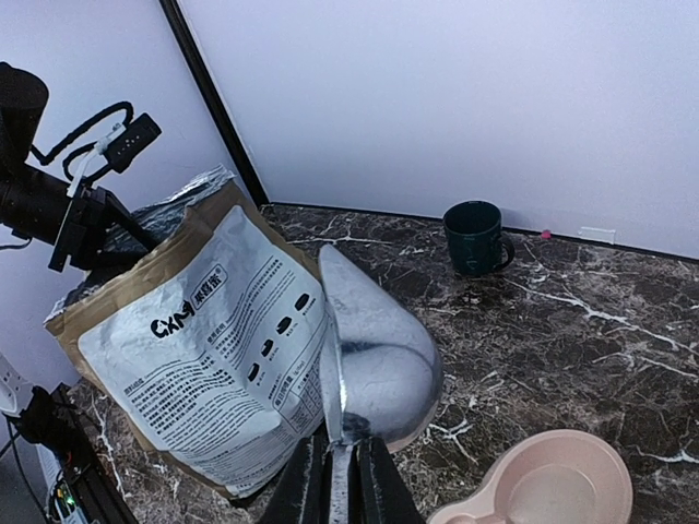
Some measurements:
How far does the point at (390,72) lie from the point of view of this shot?
I'd estimate 22.8 inches.
Does the camera see the point at (44,177) at a greater distance than the point at (287,70)? Yes or no?
No.
what's the real distance the point at (390,72) to the point at (174,63)
21.9 inches
For the point at (174,63) and the point at (579,447), how much farther from the camera is the first?
19.7 inches farther.
From the camera's point of view, is the point at (202,418) more than 30 inches away? Yes or no?
No.
Estimate, in the real 3D scene, the distance from the point at (287,70) to the point at (44,177).
approx 22.8 inches
How far from the camera would you say the point at (509,70) is?
Estimated at 18.1 inches.
